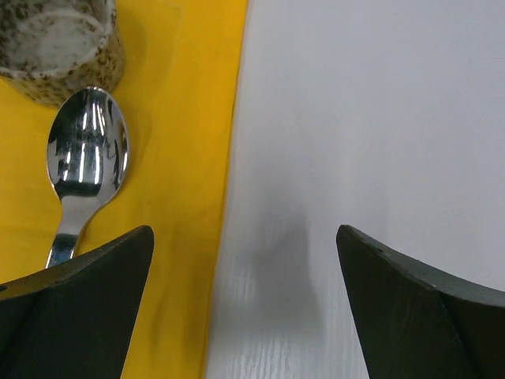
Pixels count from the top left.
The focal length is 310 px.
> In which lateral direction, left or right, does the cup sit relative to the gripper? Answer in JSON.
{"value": "left"}
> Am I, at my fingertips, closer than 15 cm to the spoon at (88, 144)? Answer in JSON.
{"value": true}
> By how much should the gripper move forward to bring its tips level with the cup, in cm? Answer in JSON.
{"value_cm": 9.4}
